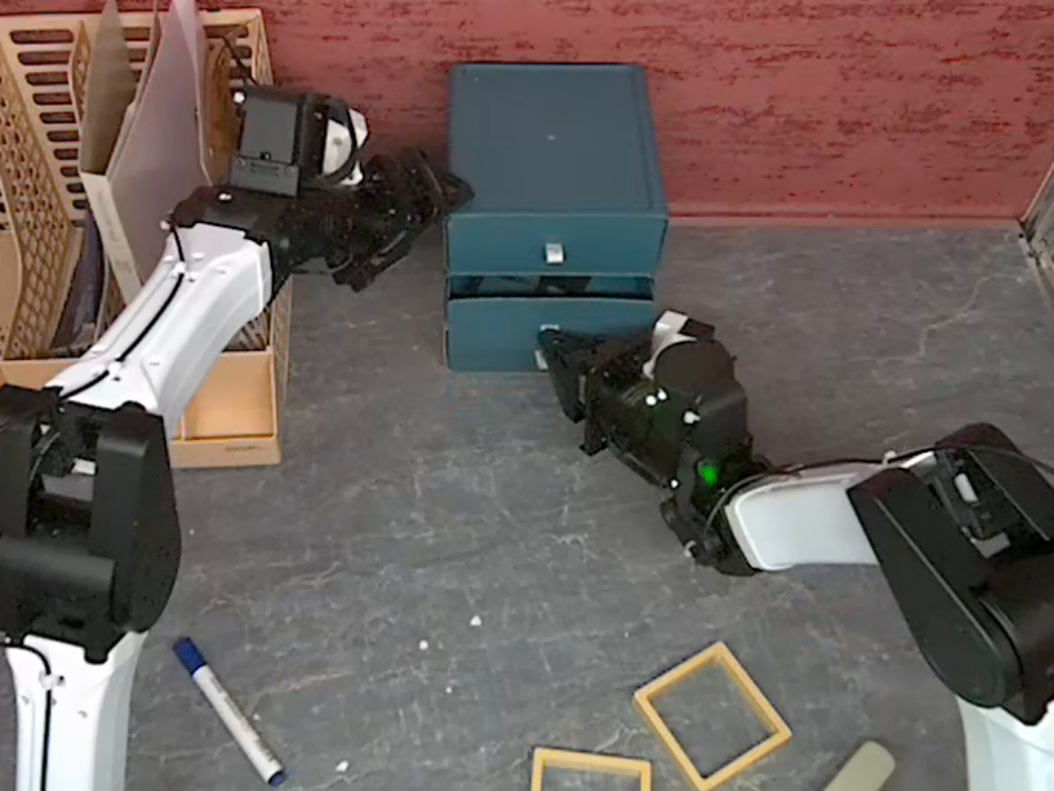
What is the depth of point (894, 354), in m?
1.126
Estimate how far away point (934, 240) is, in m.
1.229
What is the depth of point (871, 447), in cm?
105.8
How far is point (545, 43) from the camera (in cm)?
109.1
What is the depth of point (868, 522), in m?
0.594
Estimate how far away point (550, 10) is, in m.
1.062
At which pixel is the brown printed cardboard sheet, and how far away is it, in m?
(113, 66), 0.986 m
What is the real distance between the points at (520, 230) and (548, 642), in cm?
34.7
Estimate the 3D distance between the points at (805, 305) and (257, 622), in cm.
64.0
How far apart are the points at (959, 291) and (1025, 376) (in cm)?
11.6
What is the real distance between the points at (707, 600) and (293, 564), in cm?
35.9
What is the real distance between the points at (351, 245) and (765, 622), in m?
0.471
